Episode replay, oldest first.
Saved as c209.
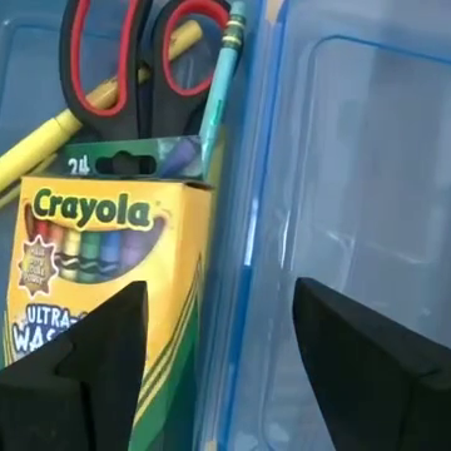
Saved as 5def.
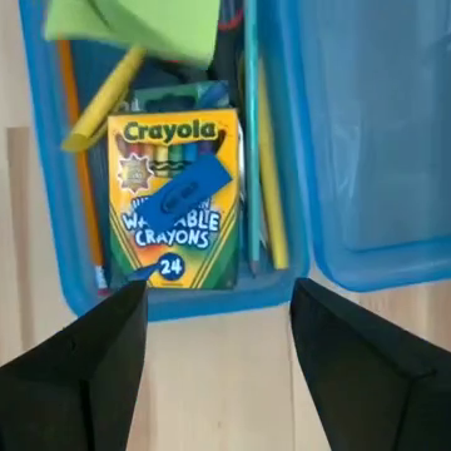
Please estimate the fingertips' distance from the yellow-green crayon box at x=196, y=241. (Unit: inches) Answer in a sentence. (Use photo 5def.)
The distance from the fingertips to the yellow-green crayon box at x=196, y=241 is 4.5 inches.
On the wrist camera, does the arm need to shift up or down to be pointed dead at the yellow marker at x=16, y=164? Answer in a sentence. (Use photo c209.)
The gripper, to aim squarely at the yellow marker at x=16, y=164, must move in the image up.
